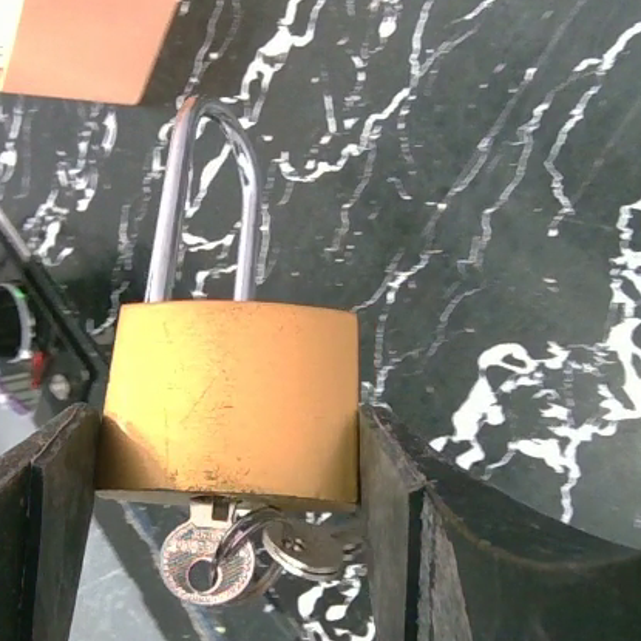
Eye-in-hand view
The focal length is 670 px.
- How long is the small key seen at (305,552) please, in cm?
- A ruler laid along the small key seen at (305,552) would read about 2.1 cm.
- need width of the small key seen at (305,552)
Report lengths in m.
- Measured across, the small key seen at (305,552) comes to 0.013 m.
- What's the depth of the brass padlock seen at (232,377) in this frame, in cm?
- From where the picture was taken, the brass padlock seen at (232,377) is about 14.6 cm away.
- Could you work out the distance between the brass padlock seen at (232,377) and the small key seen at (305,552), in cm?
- The distance from the brass padlock seen at (232,377) to the small key seen at (305,552) is 4.9 cm.
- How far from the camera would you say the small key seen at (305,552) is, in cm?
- From where the picture was taken, the small key seen at (305,552) is about 16.2 cm away.
